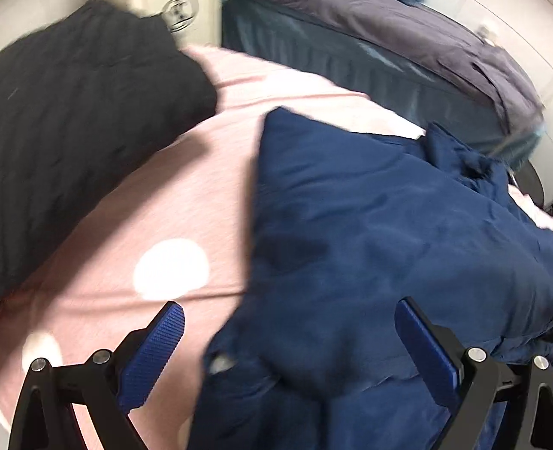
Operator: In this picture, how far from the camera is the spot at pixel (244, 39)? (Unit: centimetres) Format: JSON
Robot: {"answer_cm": 107.6}
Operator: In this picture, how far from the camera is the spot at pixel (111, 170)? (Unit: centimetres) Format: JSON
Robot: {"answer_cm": 17.9}
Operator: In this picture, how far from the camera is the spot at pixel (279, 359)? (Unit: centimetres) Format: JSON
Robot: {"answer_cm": 16.9}
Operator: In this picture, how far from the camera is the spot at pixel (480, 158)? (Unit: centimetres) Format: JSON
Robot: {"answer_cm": 33.3}
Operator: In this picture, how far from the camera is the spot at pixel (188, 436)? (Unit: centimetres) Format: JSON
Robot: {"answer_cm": 16.6}
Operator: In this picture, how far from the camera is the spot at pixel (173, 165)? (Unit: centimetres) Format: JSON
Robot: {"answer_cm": 29.2}
